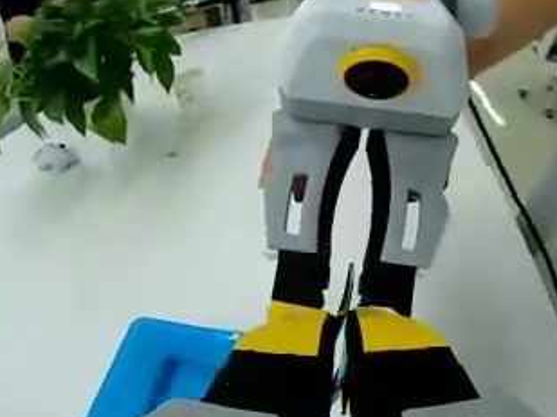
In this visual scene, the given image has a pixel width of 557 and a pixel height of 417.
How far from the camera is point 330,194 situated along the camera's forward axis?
0.170 m

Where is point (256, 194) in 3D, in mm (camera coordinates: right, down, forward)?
(-28, -18, 497)

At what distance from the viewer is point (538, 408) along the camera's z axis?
0.204 m

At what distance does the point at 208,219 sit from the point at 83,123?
0.802 ft

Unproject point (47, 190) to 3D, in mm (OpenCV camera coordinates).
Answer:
(-427, -13, 610)

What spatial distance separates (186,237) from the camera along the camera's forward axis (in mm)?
452

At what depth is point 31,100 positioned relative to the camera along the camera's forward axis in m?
0.475

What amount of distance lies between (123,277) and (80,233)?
0.443 feet

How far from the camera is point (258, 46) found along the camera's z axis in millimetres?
1163

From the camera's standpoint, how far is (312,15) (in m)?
0.113

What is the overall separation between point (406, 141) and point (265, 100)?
62.3cm

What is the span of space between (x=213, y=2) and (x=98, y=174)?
133.6 cm

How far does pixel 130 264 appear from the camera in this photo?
1.407ft

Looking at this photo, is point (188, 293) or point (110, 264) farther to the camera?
point (110, 264)

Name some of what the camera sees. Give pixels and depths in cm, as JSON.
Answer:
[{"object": "container", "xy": [141, 381], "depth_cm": 28.0}, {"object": "potted plant", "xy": [89, 46], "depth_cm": 44.0}]

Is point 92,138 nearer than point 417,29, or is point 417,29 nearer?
point 417,29

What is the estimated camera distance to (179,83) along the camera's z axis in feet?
2.335
